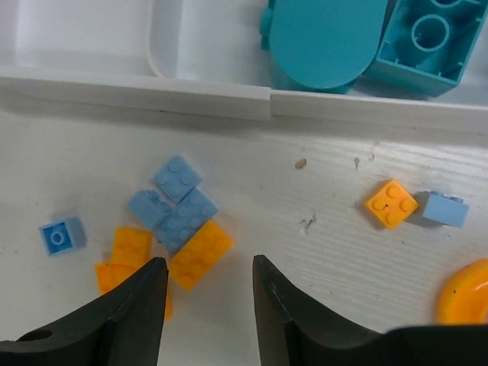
If the image were mirrored left-to-right, which side would the small blue brick at (x=175, y=178) be on relative to the light blue brick at (x=442, y=209), left or right? Answer in JSON.
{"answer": "right"}
If you nudge a selection box from the small blue brick at (x=175, y=178) to the light blue brick at (x=442, y=209) on this image using arrow keys, do you press right or left? Answer in JSON.
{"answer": "right"}
